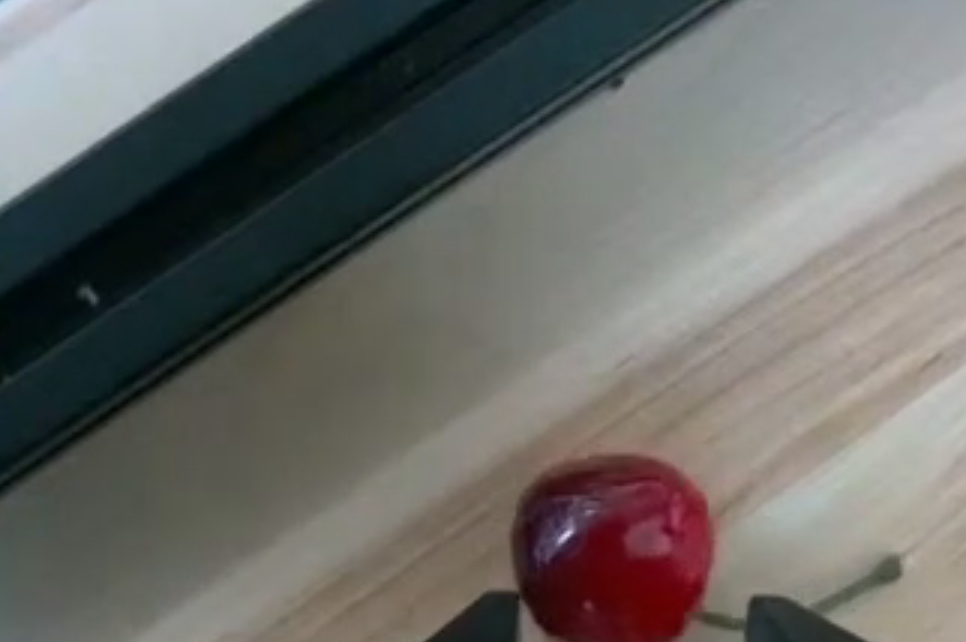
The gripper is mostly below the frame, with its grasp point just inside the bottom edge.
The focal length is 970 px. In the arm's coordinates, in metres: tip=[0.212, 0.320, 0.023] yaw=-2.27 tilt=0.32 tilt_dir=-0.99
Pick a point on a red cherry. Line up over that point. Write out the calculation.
Red cherry: pixel (610, 526)
Going straight down, the gripper lands at: (637, 635)
Error right in the picture ≈ -0.003 m
Error up in the picture ≈ 0.013 m
Picture right, in the arm's axes = (cos(yaw), sin(yaw)) = (cos(-2.27), sin(-2.27)) = (-0.644, -0.765)
Picture up, in the arm's axes = (-sin(yaw), cos(yaw)) = (0.765, -0.644)
Move = error right · picture right + error up · picture up = -0.003 · (-0.644, -0.765) + 0.013 · (0.765, -0.644) = (0.012, -0.006) m
Target = tip + move = (0.212, 0.320) + (0.012, -0.006) = (0.224, 0.314) m
Distance to move = √(0.012² + (-0.006)²) = 0.013 m
Lined up before moving (within 0.02 m)? 0.013 < 0.02, so yes
